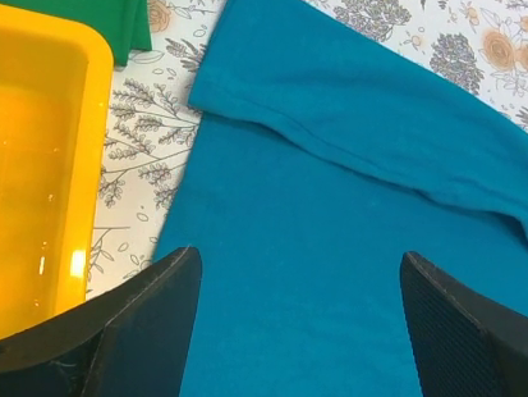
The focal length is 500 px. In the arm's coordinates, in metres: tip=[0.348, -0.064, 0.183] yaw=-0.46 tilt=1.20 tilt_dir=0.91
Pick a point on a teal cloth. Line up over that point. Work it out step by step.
Teal cloth: pixel (340, 158)
Spot straight below the gripper: (172, 298)
Gap right in the picture ≈ 0.112 m
Gap up in the picture ≈ 0.103 m
Picture right, in the arm's axes = (cos(yaw), sin(yaw)) = (cos(-0.46), sin(-0.46)) = (0.896, -0.444)
Picture up, in the arm's axes = (-sin(yaw), cos(yaw)) = (0.444, 0.896)
Move = gap right × picture right + gap up × picture up = 0.112 × (0.896, -0.444) + 0.103 × (0.444, 0.896) = (0.146, 0.043) m
Target = tip + move = (0.348, -0.064) + (0.146, 0.043) = (0.494, -0.021) m
Distance to move = √(0.146² + 0.043²) = 0.152 m
Lined up to begin with (within 0.02 m)? 0.152 ≥ 0.02, so no
